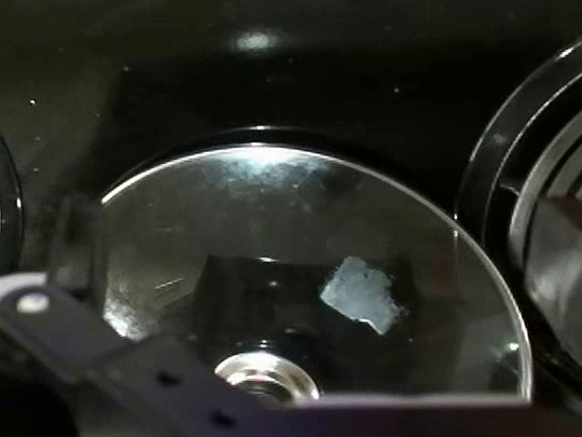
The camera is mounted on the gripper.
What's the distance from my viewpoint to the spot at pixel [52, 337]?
The depth is 10.6 centimetres.
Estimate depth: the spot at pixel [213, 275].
42.5 centimetres or so.
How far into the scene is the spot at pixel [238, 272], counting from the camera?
I'd say 42.1 centimetres.
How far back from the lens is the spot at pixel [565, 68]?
That's 37.3 centimetres.
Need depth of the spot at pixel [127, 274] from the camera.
Roughly 43.4 centimetres from the viewpoint.
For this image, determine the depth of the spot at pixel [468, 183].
The camera is 40.0 centimetres from the spot at pixel [468, 183].
